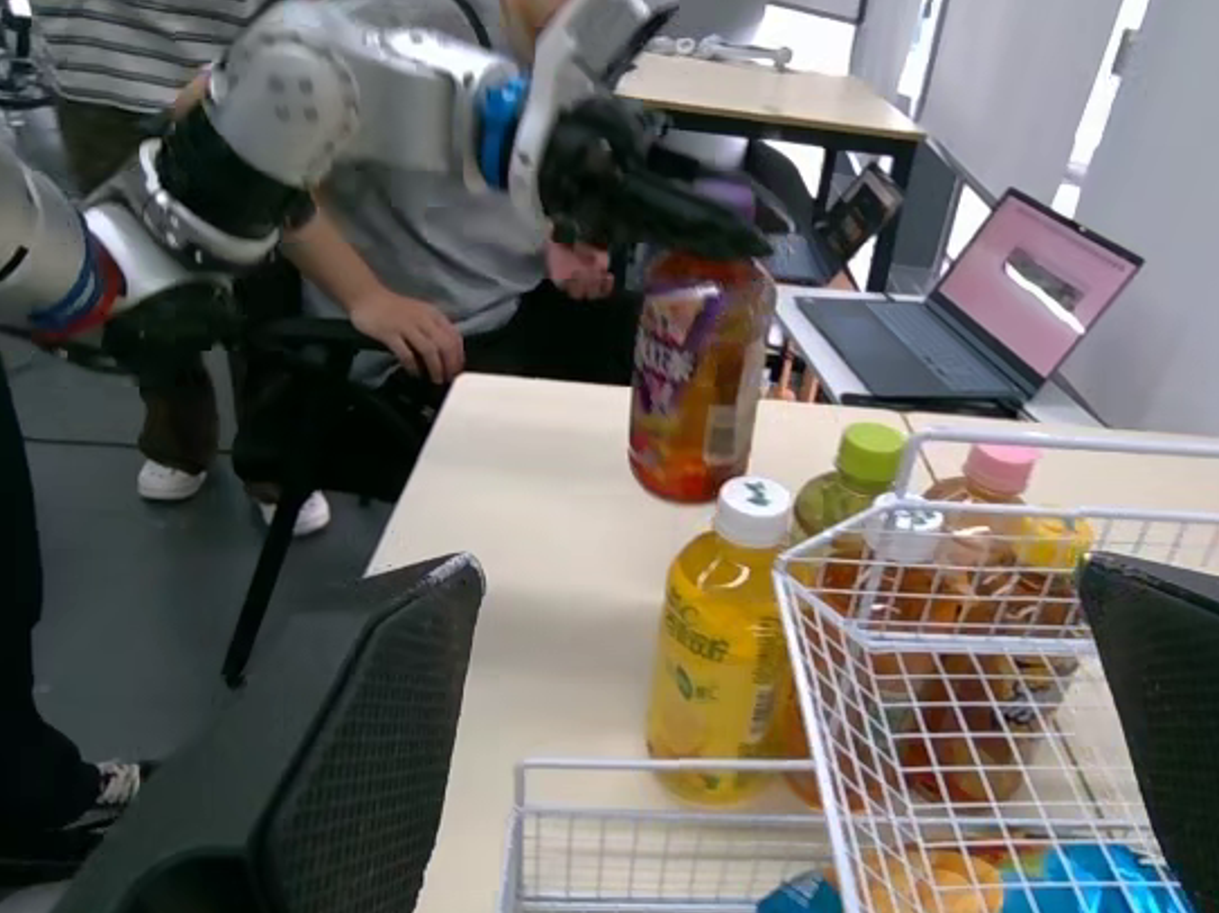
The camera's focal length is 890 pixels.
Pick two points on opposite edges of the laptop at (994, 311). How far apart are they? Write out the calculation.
Real size ≈ 35.8 cm
Edges: (861, 381), (1119, 247)
Apparent size = sqrt((1119 - 861)^2 + (381 - 247)^2) = 291 px
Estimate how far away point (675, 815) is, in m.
0.338
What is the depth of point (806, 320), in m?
1.264
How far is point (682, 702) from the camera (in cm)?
37.5
